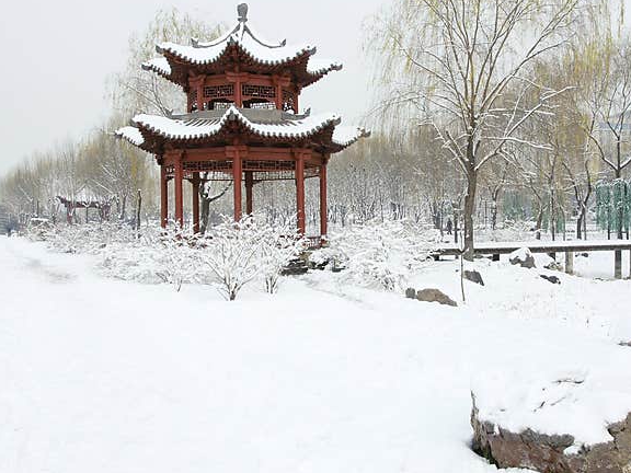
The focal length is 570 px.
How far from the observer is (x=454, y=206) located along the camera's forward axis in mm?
28553

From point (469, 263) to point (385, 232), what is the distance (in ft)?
11.0

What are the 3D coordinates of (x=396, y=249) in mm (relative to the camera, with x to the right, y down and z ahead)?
(1621, 257, 11332)

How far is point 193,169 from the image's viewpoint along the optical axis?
51.9 feet

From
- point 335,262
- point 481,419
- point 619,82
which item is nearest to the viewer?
point 481,419

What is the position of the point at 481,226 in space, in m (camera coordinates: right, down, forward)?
(10.18, -0.64, 34.26)

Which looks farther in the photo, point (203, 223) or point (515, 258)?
point (203, 223)

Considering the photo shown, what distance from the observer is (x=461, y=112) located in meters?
14.1

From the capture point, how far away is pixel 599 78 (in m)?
22.5

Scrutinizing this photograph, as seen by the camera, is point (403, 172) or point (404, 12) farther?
point (403, 172)

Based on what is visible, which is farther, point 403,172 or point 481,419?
point 403,172

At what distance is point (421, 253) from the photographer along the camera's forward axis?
39.7 ft

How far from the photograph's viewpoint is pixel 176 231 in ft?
42.6

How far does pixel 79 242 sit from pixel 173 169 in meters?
12.4

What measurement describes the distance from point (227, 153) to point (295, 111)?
3.00 m

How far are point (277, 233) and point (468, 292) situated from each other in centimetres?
401

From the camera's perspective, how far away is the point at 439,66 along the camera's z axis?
46.7ft

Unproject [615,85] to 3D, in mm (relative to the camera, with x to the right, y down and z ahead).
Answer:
(12760, -6427, 23626)

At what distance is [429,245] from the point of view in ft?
43.3

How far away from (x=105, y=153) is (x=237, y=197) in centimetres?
2332

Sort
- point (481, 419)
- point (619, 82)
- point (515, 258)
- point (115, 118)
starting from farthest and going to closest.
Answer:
point (115, 118), point (619, 82), point (515, 258), point (481, 419)

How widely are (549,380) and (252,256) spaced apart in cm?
737

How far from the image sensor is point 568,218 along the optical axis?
40952 mm
